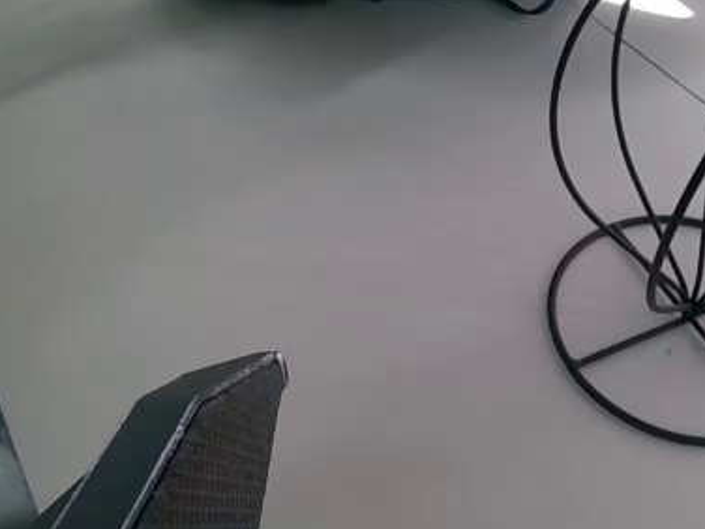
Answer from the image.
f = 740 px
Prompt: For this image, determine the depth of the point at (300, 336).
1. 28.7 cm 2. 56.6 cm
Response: 1

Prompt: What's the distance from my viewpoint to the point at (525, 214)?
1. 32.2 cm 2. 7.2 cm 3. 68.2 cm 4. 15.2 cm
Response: 1

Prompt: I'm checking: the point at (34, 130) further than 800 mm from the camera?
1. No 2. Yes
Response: 1

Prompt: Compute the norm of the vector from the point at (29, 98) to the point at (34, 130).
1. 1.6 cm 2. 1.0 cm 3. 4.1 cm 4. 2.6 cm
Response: 4

